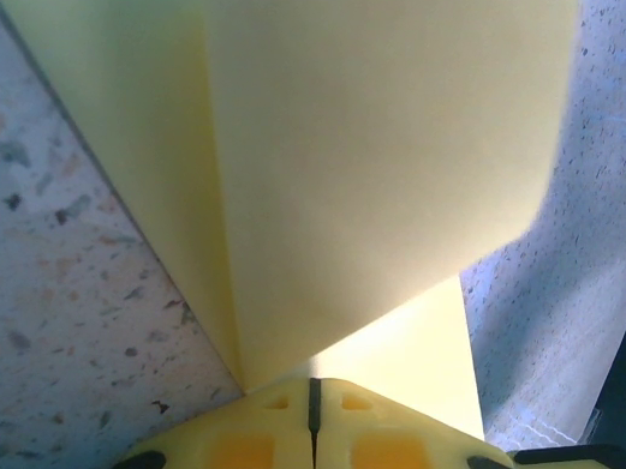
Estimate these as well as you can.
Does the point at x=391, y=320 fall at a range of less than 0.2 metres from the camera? yes
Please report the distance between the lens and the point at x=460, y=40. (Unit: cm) The point at x=460, y=40 sits about 9.1 centimetres away.
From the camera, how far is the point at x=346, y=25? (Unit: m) Close to 0.068 metres.
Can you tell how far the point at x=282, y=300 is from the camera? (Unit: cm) Estimated at 7.9 centimetres.
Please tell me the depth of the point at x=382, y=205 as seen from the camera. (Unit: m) Depth: 0.089 metres.
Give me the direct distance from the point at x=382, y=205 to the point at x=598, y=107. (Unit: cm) Around 13.7 centimetres, point to point.
